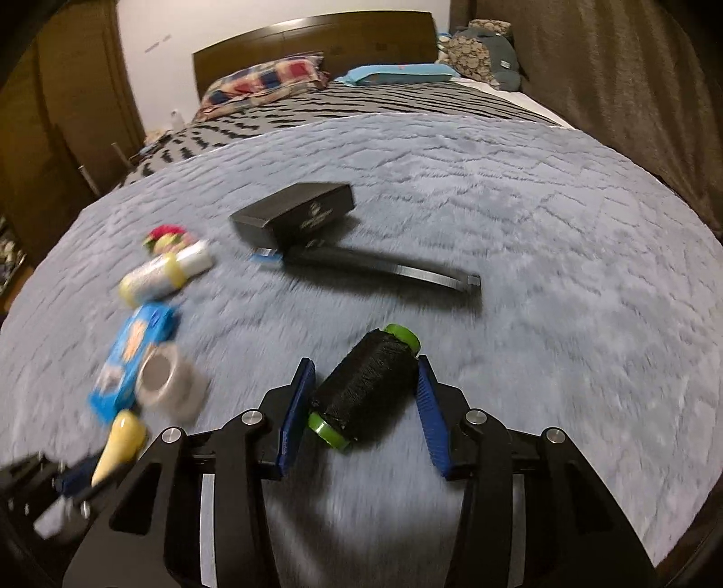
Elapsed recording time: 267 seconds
Is it the surface at [492, 275] or the black spool at pixel [366, 389] that's closer to the camera?
the black spool at pixel [366, 389]
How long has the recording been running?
267 seconds
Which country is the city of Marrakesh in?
Morocco
How far back from the lens is the surface at [284, 79]?
approximately 96.3 cm
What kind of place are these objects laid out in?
They are on a bed covered with a grey-blue quilted spread, in what looks like a bedroom.
Tell me the distance from the camera to the surface at [330, 202].
approximately 17.7 cm
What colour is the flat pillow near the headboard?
Light blue
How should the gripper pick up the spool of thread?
Close the jaws gently around its sides and lift it straight up so the thread doesn't snag or unwind.
